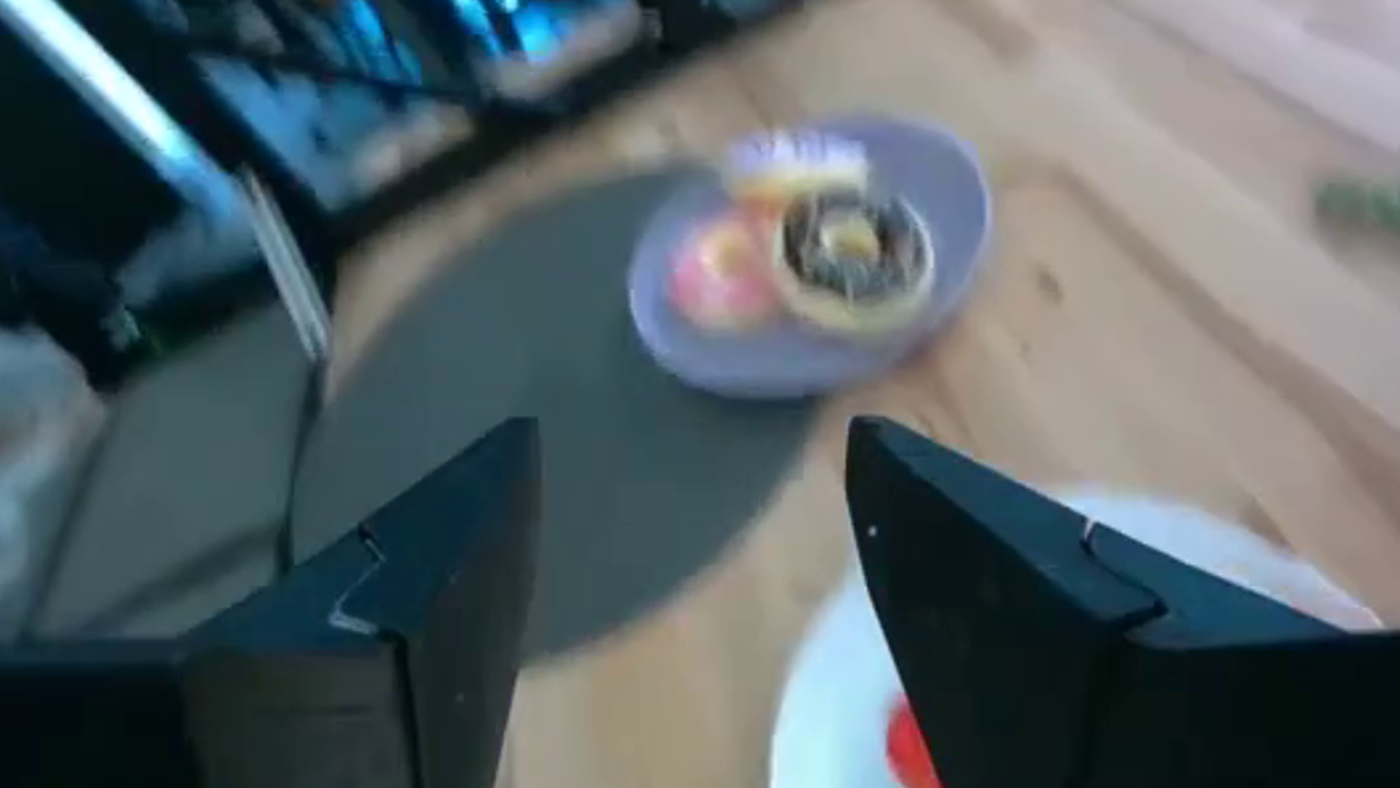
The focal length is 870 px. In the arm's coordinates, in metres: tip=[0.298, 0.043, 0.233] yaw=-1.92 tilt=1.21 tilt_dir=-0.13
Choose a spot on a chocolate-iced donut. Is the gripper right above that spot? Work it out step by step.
Chocolate-iced donut: at (855, 253)
Where the gripper would land: below the image
Offset right in the image ≈ -0.007 m
Offset up in the image ≈ 0.253 m
Image right, in the arm's axes = (cos(yaw), sin(yaw)) = (cos(-1.92), sin(-1.92)) = (-0.342, -0.940)
Image up, in the arm's axes = (-sin(yaw), cos(yaw)) = (0.940, -0.342)
Move = offset right × image right + offset up × image up = -0.007 × (-0.342, -0.940) + 0.253 × (0.940, -0.342) = (0.240, -0.080) m
Goal = tip + move = (0.298, 0.043) + (0.240, -0.080) = (0.538, -0.037) m
Distance to move = √(0.240² + (-0.080)²) = 0.253 m
Lined up (within 0.02 m)? 0.253 ≥ 0.02, so no
